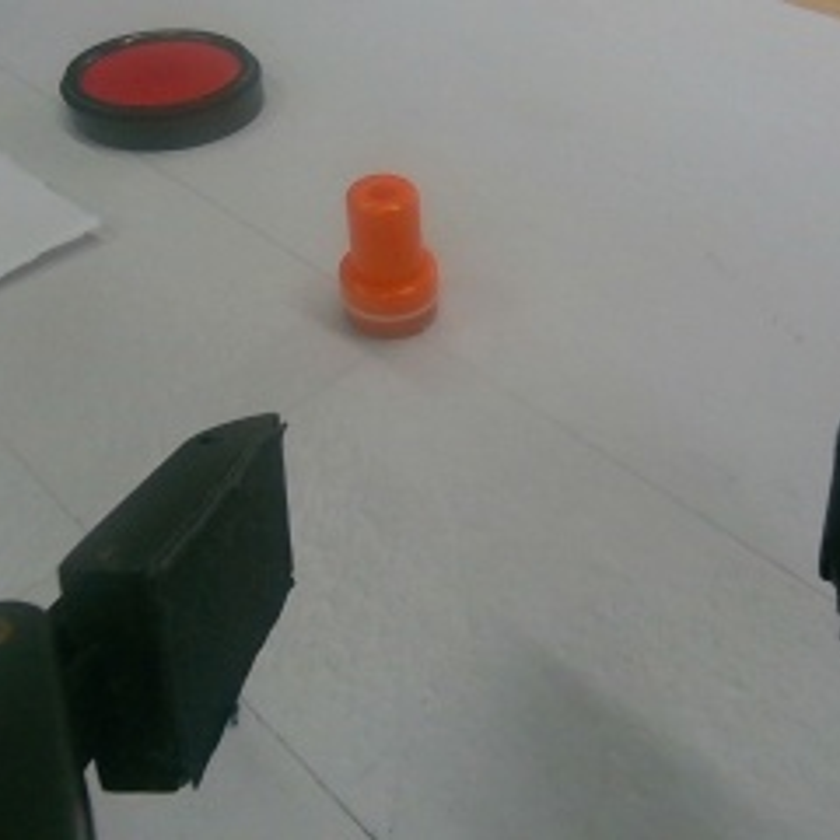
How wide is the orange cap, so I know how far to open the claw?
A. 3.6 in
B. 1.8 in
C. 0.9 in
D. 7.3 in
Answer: C.
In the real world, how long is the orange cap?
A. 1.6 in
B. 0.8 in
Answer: A.
